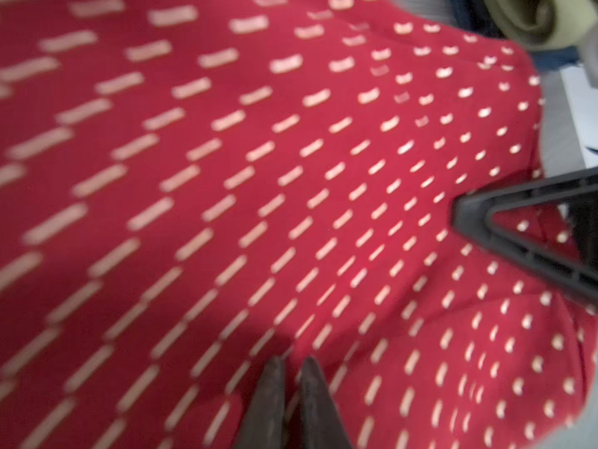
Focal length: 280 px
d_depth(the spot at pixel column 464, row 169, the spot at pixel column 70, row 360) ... 7.5 cm
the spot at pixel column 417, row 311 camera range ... 12.5 cm
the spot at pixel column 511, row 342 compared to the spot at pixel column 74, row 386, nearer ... The spot at pixel column 74, row 386
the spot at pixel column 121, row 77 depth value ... 6.4 cm
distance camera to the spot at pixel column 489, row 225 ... 13.0 cm
